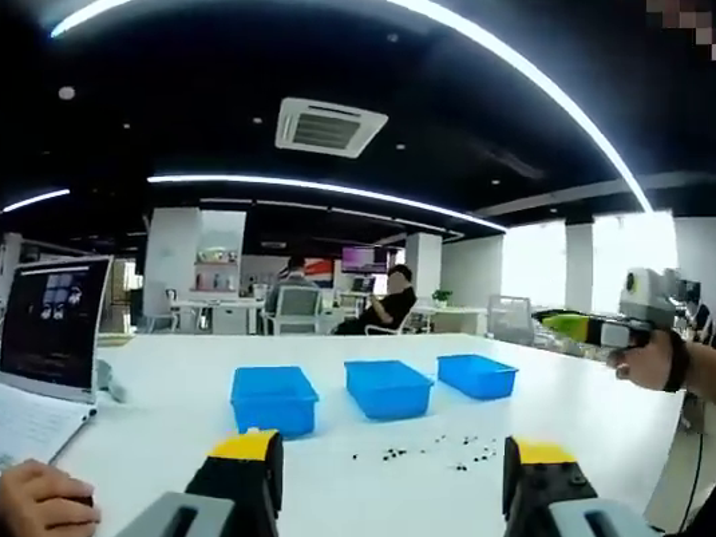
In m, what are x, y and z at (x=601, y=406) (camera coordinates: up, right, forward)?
(-0.251, 0.472, 0.343)

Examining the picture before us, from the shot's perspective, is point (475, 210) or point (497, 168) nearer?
point (497, 168)

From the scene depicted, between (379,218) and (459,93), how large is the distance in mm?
3277

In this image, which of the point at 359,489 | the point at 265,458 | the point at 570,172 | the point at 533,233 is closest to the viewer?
the point at 265,458

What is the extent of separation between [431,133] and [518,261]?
9.964ft

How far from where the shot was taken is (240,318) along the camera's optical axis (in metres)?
2.98

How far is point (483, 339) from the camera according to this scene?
119.5cm

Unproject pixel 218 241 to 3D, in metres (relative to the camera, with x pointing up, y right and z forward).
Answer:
(0.447, -2.048, 3.792)

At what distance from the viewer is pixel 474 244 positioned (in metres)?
4.93

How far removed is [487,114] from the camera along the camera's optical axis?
2071 millimetres

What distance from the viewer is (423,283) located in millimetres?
4943

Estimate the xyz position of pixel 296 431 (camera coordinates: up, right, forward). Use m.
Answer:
(-0.213, -0.087, 0.324)

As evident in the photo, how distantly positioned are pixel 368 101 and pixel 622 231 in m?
3.99

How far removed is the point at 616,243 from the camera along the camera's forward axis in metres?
2.92

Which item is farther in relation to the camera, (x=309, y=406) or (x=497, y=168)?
(x=497, y=168)

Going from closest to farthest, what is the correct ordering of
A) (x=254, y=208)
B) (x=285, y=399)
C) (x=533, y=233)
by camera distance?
(x=285, y=399), (x=533, y=233), (x=254, y=208)

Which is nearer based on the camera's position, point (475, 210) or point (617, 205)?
point (617, 205)

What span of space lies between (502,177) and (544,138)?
40.24 inches

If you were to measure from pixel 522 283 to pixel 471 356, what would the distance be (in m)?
4.47

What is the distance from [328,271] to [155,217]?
11.438ft

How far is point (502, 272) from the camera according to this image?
4.60 meters

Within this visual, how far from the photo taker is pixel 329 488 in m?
0.21

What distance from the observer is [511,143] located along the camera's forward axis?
242.1cm
